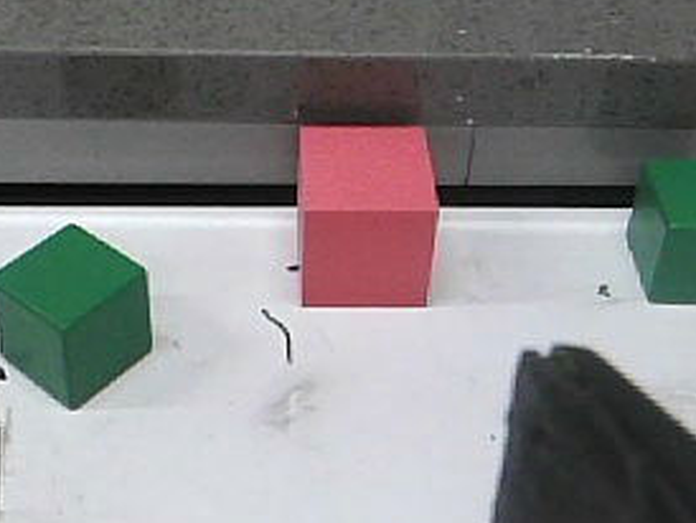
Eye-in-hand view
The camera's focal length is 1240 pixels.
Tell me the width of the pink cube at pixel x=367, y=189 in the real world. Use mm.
58 millimetres
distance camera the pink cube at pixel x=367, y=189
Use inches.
22 inches
